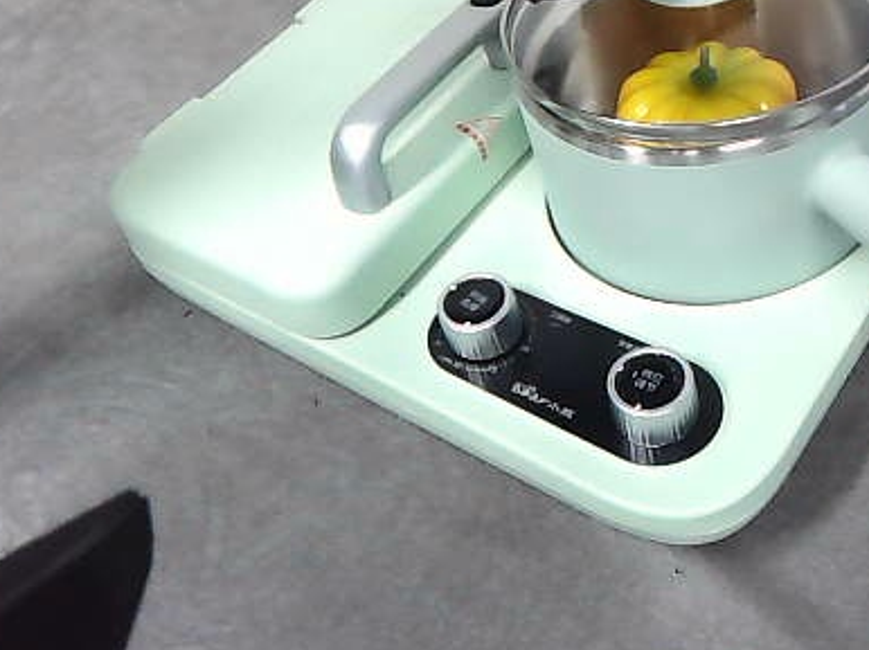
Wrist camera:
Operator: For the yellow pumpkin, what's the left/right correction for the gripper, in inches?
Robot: right: 3.0 inches
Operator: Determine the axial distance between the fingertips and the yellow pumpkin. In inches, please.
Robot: 12.9 inches
